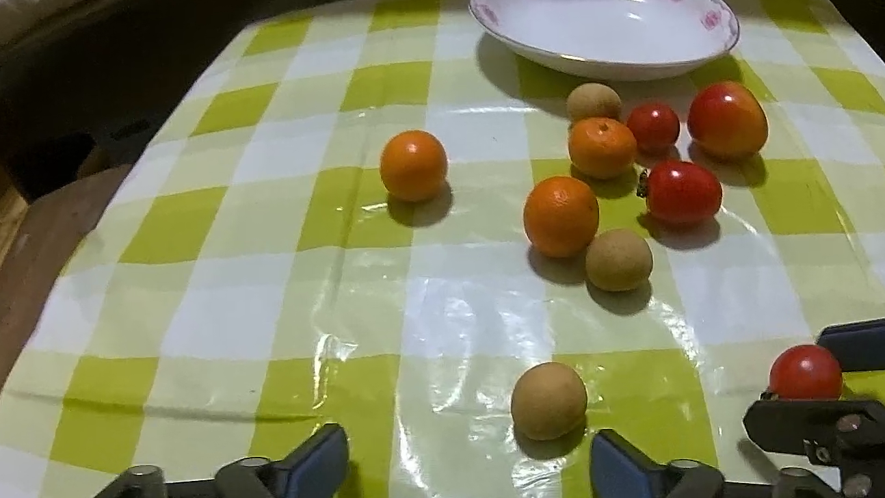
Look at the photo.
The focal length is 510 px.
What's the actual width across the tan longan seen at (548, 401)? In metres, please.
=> roughly 0.025 m
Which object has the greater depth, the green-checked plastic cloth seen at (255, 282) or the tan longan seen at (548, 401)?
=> I'd go with the green-checked plastic cloth.
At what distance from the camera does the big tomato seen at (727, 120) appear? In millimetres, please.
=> Close to 216 mm.
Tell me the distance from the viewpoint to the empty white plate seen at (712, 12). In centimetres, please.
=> Close to 28.5 cm.
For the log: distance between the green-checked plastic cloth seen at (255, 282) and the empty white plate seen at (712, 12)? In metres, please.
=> roughly 0.341 m
